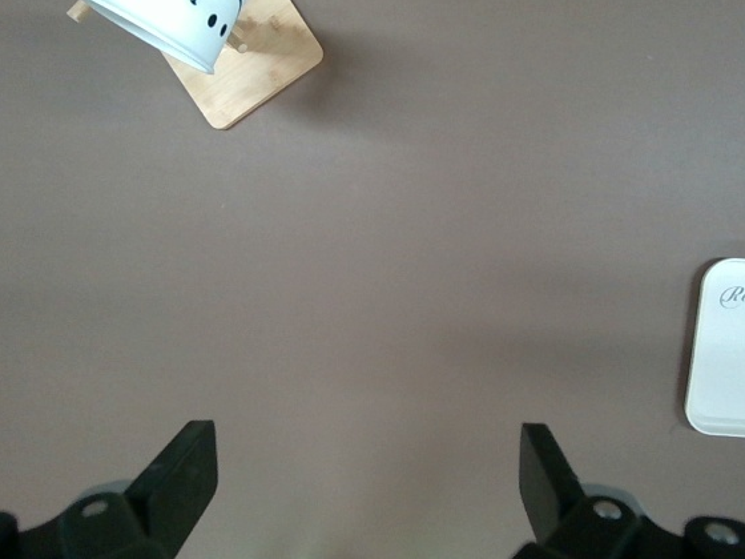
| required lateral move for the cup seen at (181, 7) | left |
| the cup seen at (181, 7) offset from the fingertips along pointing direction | 18.6 centimetres |
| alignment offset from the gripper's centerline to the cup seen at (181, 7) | left 13.2 centimetres / up 20.8 centimetres |
